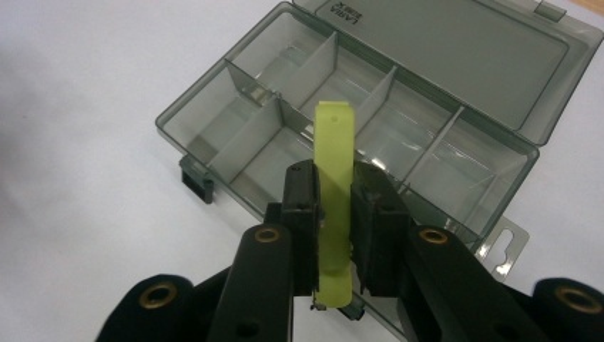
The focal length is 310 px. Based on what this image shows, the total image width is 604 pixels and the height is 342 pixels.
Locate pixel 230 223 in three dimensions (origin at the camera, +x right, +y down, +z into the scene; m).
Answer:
(-0.048, 0.035, 0.211)

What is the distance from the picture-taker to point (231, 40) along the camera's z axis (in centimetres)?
26.3

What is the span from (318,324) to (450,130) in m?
0.15

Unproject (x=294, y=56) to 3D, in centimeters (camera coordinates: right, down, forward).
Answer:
(-0.5, -9.5, 25.3)

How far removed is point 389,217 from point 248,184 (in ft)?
0.52

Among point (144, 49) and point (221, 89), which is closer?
point (221, 89)

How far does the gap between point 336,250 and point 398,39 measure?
0.21 meters

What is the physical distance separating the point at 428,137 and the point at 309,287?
17.7 cm

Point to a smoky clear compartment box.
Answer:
(361, 134)

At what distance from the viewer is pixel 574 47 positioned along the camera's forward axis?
0.757 feet

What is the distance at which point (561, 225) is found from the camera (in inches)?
7.72

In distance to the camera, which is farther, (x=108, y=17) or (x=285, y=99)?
(x=108, y=17)

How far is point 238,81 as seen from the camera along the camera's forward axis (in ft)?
0.72

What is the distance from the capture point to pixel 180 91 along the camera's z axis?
24.9cm

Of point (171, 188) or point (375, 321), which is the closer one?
point (375, 321)

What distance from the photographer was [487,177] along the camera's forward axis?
8.18 inches

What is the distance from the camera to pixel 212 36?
26.5 centimetres

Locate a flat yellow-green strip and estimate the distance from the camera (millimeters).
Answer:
(335, 185), 91 millimeters

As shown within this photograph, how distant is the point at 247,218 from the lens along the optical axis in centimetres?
21.1
